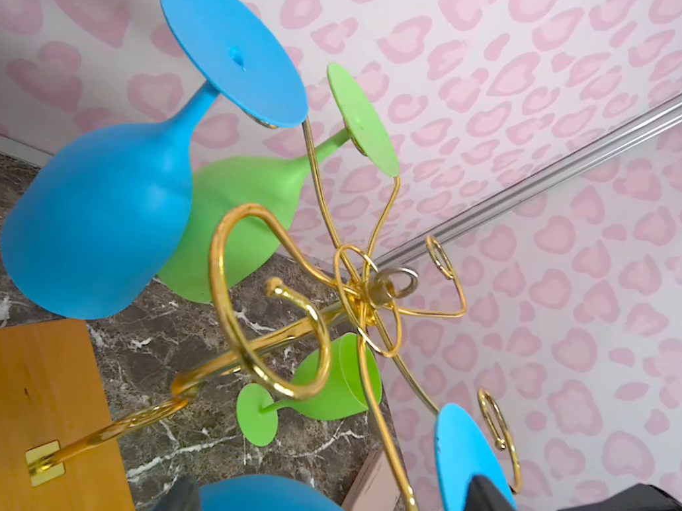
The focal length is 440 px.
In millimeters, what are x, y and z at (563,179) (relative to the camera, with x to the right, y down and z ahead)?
(420, -136, 849)

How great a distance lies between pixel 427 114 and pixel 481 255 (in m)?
0.381

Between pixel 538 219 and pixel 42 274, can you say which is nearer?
pixel 42 274

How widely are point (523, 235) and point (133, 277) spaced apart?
79.8 cm

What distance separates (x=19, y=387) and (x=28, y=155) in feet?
0.817

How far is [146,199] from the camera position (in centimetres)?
21.5

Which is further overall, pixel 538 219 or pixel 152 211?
pixel 538 219

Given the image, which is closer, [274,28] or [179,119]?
[179,119]

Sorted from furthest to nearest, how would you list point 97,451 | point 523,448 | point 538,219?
point 538,219
point 523,448
point 97,451

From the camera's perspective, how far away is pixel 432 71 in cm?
56.8

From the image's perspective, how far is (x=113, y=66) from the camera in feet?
1.419

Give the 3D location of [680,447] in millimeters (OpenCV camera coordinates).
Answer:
(527, 278, 708)

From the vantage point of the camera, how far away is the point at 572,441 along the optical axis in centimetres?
78.3

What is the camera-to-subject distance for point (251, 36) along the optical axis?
204 mm

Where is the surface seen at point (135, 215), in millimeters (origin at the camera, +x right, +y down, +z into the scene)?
(-102, -19, 217)

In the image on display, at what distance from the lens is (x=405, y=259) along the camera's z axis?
0.992 metres

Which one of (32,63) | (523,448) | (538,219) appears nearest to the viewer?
(32,63)

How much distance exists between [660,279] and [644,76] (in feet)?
1.023

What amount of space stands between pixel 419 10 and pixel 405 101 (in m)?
0.128

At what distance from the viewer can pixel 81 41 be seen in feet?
1.316

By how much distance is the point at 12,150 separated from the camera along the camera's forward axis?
459 mm

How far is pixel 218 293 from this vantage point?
110 millimetres

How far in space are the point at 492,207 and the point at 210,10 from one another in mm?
801
